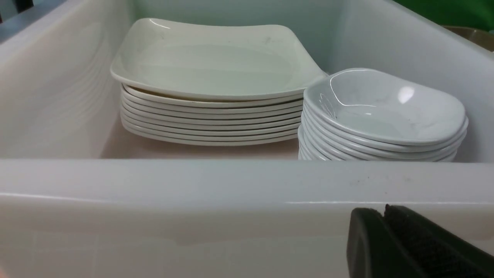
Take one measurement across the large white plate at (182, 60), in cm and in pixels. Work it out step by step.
Physical size ≈ 24.8 cm
Edge pixels: (115, 55), (318, 66)
Apparent size = sqrt((318 - 115)^2 + (66 - 55)^2) = 203 px
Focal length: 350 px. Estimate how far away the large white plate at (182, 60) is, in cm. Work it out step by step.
Depth = focal length * physical size / apparent size = 350 * 24.8 / 203 = 42.8 cm
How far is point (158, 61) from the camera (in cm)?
46.1
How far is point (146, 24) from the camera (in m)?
0.514
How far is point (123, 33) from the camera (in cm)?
49.4
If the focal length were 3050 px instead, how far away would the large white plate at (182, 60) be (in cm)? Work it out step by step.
Depth = focal length * physical size / apparent size = 3050 * 24.8 / 203 = 372.6 cm
